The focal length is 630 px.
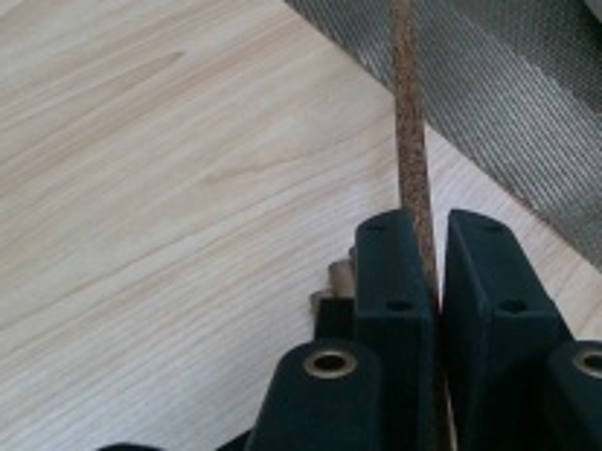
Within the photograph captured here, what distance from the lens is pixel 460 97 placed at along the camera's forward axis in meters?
0.222

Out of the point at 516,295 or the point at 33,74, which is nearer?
the point at 516,295

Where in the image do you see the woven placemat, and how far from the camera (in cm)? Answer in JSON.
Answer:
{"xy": [568, 144], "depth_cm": 20.8}

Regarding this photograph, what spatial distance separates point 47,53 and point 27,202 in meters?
0.069

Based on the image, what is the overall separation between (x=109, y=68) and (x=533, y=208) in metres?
0.160

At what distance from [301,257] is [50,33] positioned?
141 mm

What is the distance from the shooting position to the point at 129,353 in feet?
0.584

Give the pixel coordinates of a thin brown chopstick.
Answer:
(402, 100)

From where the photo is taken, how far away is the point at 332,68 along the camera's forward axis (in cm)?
23.4

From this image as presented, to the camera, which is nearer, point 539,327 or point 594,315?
point 539,327

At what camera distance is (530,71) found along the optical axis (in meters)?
0.227

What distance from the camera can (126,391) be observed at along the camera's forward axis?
0.172 m

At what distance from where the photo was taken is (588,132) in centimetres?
21.0

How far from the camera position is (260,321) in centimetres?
18.0

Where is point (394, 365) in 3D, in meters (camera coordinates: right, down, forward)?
(0.012, 0.017, 0.077)

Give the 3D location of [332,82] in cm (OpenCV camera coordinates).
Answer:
(1.2, -5.2, 23.1)

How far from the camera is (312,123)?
22.0cm

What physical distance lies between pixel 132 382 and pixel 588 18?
21.2cm

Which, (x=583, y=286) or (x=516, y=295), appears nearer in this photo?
(x=516, y=295)
